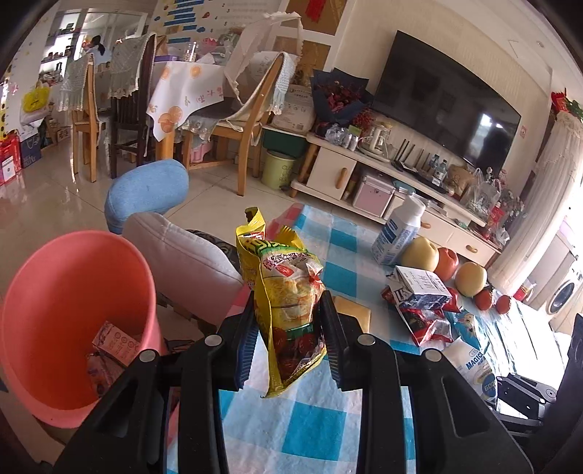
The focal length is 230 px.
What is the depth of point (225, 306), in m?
0.278
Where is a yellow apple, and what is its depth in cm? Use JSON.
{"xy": [422, 254], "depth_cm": 36.0}
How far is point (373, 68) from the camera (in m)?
1.138
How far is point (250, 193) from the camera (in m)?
1.429
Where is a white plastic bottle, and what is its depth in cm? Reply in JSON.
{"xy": [403, 222], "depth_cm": 34.6}
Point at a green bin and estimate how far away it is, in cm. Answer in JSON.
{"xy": [278, 163], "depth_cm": 144.6}
